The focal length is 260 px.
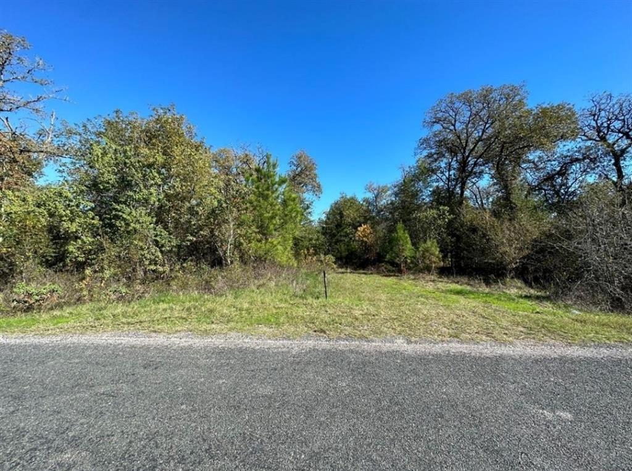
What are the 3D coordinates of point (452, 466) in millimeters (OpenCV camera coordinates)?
(847, 1435, 1598)

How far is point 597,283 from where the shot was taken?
6.79 metres

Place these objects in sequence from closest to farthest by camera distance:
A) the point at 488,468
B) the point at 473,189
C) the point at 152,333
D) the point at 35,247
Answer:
the point at 488,468, the point at 152,333, the point at 35,247, the point at 473,189

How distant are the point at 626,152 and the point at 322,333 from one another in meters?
19.2

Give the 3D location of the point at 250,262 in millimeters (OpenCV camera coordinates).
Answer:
(-2518, 1050, 9969)

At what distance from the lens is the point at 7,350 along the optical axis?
11.4 feet

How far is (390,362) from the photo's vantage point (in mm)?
3051

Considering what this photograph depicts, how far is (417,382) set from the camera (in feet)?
8.48

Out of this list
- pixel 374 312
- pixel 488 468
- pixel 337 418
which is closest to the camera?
pixel 488 468

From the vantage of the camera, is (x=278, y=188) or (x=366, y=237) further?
(x=366, y=237)

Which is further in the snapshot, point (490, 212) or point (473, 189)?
point (473, 189)

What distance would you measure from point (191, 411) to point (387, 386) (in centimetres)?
178

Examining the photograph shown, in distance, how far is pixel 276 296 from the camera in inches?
263

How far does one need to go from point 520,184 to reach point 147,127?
68.4ft

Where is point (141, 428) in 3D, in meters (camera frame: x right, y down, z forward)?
(-1.34, 1.47, 1.97)

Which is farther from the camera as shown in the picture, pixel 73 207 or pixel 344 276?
pixel 344 276

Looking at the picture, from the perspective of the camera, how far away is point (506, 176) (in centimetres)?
1720

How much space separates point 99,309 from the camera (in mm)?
5582

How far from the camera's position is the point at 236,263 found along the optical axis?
9.52 meters

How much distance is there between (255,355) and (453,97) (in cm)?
1998

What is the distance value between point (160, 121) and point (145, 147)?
2.32 metres

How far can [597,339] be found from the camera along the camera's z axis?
369 cm

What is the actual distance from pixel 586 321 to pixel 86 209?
12.7m
